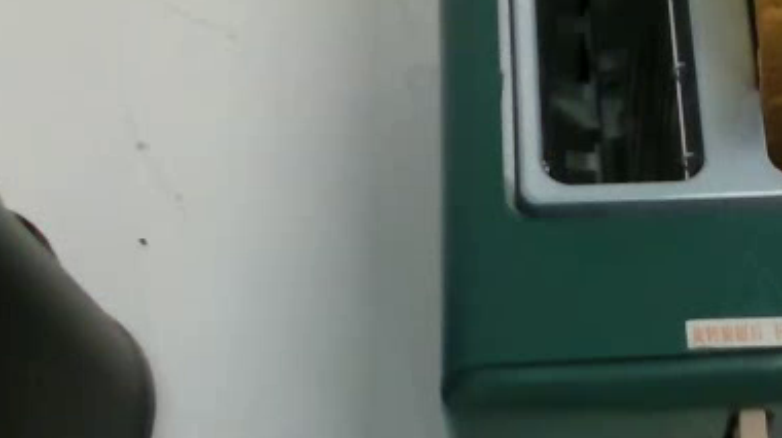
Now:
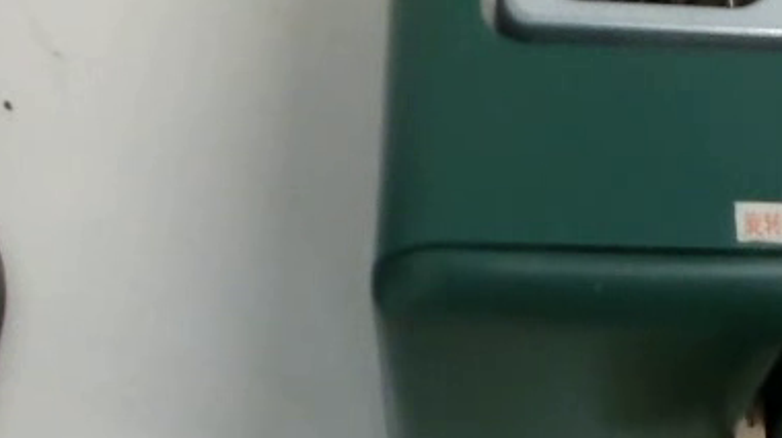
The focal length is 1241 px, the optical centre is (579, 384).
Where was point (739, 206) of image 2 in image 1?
[689, 323]
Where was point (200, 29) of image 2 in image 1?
[289, 166]
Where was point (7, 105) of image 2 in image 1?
[142, 241]
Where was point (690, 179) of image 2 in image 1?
[654, 307]
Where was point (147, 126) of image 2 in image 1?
[253, 249]
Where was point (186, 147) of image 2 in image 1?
[284, 263]
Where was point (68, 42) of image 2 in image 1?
[186, 185]
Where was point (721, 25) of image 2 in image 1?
[675, 193]
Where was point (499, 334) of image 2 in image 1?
[530, 420]
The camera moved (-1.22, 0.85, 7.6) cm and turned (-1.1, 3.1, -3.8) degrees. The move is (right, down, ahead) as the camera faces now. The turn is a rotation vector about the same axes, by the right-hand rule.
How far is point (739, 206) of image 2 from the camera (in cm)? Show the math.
Same point in image 1: (689, 323)
Lens distortion: small
With the camera's turn undone = (689, 323) rotated by (1.1, -3.1, 3.8) degrees = (626, 305)
Shift in x = 626 - 739 = -113 px
Pixels from centre = 626 - 579 = 47 px
Depth = (focal length × move right - pixels from centre × move ahead) / shift = (1241 × (-1.22) - 47 × 7.6) / (-113) = (-1514.02 - 357.2) / (-113) = -1871.22 / (-113) = 16.6 cm
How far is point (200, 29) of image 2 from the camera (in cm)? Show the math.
Same point in image 1: (289, 166)
Lens distortion: small
With the camera's turn undone = (289, 166) rotated by (1.1, -3.1, 3.8) degrees = (232, 117)
Shift in y = 117 - 29 = 88 px
Pixels from centre = 117 - 384 = -267 px
Depth = (focal length × move down - pixels from centre × move ahead) / shift = (1241 × 0.85 - (-267) × 7.6) / 88 = (1054.85 - (-2029.2)) / 88 = 3084.05 / 88 = 35.0 cm
